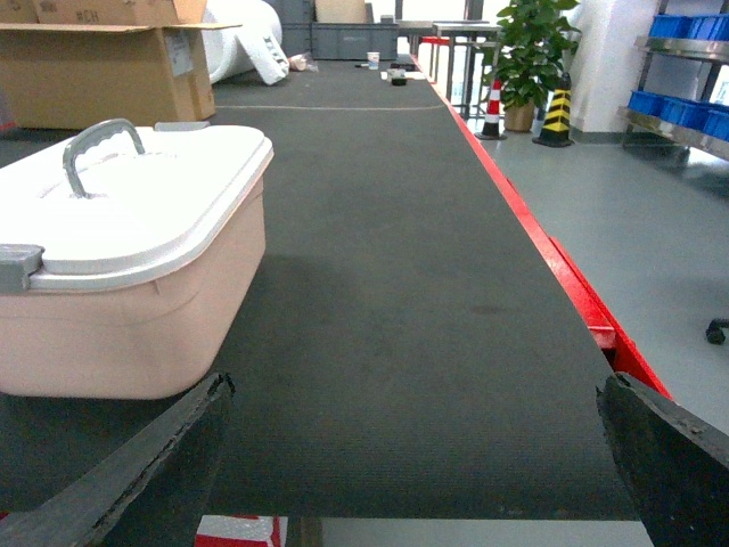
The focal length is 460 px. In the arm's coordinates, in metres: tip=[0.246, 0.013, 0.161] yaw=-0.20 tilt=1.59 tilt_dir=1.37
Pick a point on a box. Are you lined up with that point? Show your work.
Box: pixel (125, 329)
Going straight down, the gripper lands: below the image
Error right in the image ≈ -0.183 m
Error up in the image ≈ 0.180 m
Image right, in the arm's axes = (cos(yaw), sin(yaw)) = (cos(-0.20), sin(-0.20)) = (0.980, -0.199)
Image up, in the arm's axes = (-sin(yaw), cos(yaw)) = (0.199, 0.980)
Move = error right · image right + error up · image up = -0.183 · (0.980, -0.199) + 0.180 · (0.199, 0.980) = (-0.144, 0.213) m
Target = tip + move = (0.246, 0.013) + (-0.144, 0.213) = (0.102, 0.226) m
Length of the move = √((-0.144)² + 0.213²) = 0.257 m
Lined up (within 0.02 m)? 0.257 ≥ 0.02, so no
